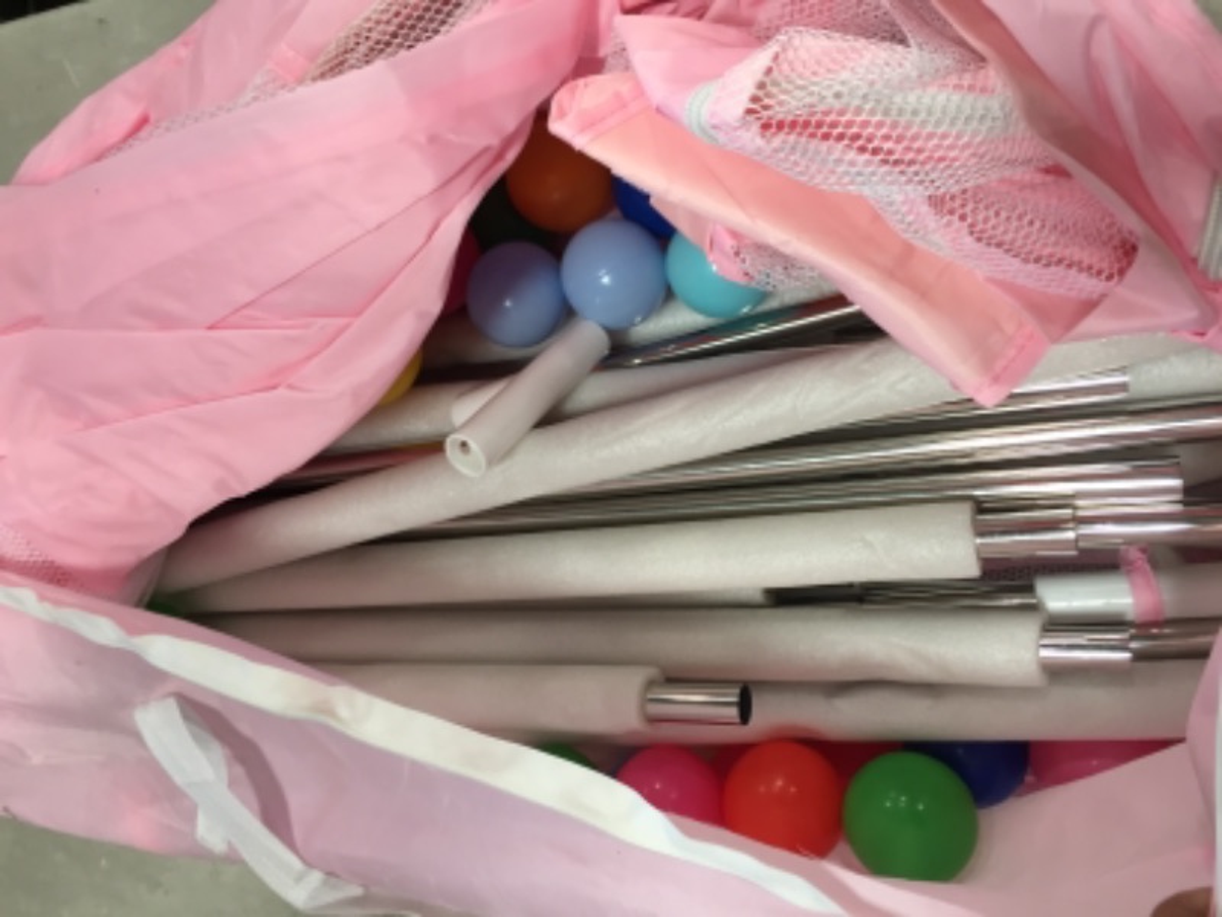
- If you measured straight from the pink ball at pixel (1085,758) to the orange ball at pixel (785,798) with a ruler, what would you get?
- About 122 millimetres.
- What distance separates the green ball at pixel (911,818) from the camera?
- About 776 millimetres.
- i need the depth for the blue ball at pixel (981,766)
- About 817 millimetres.
